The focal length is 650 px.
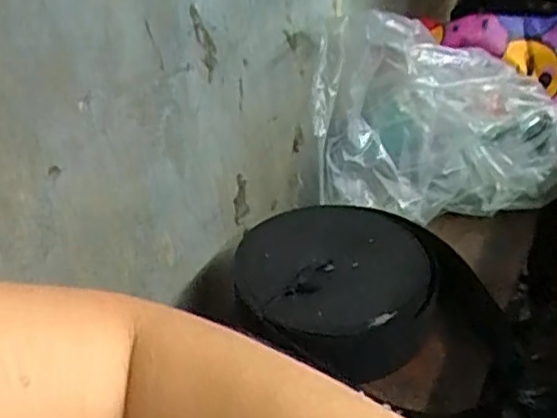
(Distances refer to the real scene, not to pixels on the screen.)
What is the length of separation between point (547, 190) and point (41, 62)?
634 millimetres

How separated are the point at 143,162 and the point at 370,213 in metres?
0.27

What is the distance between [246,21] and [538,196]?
428 millimetres

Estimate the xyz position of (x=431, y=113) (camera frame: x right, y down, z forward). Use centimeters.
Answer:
(20.6, -12.8, 87.1)

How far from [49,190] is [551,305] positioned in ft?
4.12

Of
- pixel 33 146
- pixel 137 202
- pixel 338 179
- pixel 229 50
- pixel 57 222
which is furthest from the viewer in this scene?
pixel 338 179

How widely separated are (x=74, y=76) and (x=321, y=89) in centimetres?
33.1

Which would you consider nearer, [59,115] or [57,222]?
[59,115]

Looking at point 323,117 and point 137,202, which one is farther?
point 323,117

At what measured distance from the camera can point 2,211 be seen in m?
0.51

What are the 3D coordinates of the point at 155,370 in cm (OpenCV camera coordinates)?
(-4.3, 5.6, 22.7)

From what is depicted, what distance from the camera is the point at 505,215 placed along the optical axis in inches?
33.10

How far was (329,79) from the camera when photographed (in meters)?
0.78

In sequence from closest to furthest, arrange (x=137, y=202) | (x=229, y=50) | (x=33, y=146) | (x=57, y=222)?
(x=33, y=146) < (x=57, y=222) < (x=137, y=202) < (x=229, y=50)

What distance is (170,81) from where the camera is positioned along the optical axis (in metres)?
0.65

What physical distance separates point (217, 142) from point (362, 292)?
0.819ft

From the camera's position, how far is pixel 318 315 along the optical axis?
633mm

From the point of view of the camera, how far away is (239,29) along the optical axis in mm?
741

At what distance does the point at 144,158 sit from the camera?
0.64m

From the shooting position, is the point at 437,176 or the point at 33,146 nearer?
the point at 33,146

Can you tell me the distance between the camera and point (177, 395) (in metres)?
0.22

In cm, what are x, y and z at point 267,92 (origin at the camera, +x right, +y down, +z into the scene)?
(-1.4, -15.1, 83.7)

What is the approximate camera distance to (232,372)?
22.5cm
